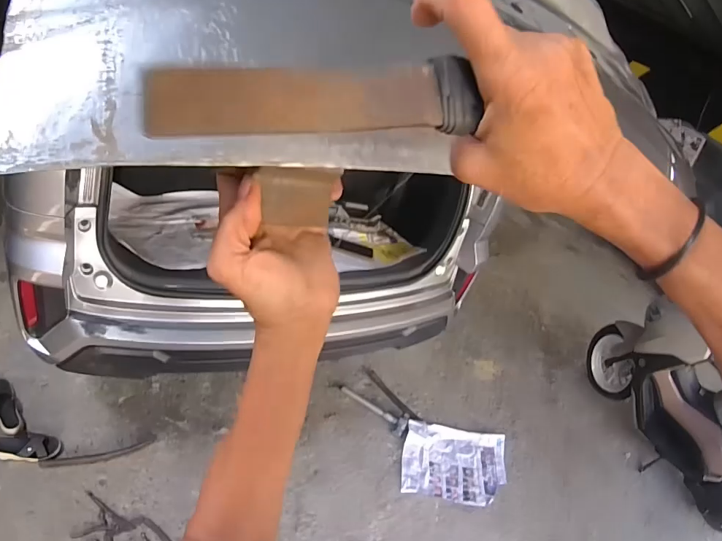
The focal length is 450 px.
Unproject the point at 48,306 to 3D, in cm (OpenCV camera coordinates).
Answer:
(-75.8, 10.4, 91.5)

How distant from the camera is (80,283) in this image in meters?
0.963

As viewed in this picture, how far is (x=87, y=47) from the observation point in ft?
0.679

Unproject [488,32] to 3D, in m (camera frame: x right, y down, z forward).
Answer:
(0.052, -0.090, 0.152)

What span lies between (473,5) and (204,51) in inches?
6.41

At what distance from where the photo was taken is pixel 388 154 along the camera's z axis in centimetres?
28.6

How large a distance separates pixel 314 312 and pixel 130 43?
0.669ft

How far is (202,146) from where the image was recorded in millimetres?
231

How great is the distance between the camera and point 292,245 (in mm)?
300

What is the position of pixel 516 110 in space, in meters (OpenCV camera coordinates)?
(0.064, -0.062, 0.166)

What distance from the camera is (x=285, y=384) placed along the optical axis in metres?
0.295

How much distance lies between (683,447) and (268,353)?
3.181 meters

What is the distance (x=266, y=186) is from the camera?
0.273 metres

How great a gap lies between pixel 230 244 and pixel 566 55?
205mm

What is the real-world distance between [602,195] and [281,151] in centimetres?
17.5

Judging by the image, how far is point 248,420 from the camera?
295mm

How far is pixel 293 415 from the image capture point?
0.309m
